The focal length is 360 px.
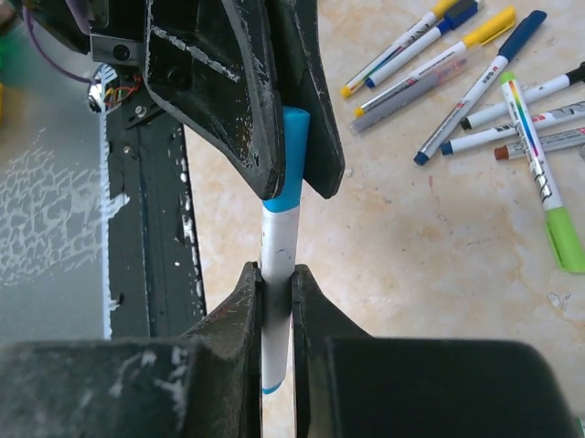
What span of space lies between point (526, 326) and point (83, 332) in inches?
16.30

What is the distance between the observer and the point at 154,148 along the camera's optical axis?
0.419 m

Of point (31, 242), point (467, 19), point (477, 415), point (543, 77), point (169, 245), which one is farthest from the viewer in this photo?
point (31, 242)

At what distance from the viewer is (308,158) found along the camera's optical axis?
10.8 cm

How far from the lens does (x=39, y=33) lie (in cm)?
62.8

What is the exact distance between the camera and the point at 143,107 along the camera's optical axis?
43.6 cm

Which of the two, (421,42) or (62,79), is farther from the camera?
(62,79)

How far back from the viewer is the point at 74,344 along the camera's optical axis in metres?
0.034

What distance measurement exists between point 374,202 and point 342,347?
266 millimetres

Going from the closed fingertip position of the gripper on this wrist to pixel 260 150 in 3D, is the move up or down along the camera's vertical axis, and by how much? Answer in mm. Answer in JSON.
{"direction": "up", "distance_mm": 40}

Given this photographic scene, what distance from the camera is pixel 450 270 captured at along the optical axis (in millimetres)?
253

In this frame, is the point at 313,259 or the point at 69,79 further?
the point at 69,79

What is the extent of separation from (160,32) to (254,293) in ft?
0.313

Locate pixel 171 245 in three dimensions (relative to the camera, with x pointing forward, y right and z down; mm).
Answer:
(370, -125, 25)

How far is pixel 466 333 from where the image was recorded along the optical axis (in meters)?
0.239

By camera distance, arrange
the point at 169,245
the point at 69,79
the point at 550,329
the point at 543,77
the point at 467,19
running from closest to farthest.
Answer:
the point at 550,329, the point at 543,77, the point at 467,19, the point at 169,245, the point at 69,79

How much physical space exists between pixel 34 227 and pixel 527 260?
56.0cm

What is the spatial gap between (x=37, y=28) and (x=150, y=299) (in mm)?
593

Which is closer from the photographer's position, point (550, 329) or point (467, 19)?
point (550, 329)

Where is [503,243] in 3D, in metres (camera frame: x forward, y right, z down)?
(0.243, 0.144, 0.015)

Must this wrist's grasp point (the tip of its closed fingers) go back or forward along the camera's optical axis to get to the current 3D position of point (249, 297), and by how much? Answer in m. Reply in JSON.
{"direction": "back", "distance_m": 0.045}

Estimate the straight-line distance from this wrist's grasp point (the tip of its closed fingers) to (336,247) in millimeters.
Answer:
151

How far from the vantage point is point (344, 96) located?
32.3 cm

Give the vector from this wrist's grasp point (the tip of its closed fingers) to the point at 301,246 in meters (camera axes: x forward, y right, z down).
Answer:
(0.160, 0.011, 0.001)

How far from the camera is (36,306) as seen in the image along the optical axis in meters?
0.433

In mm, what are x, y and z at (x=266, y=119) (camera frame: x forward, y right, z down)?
(96, -7, -28)

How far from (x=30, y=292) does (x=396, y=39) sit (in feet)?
1.665
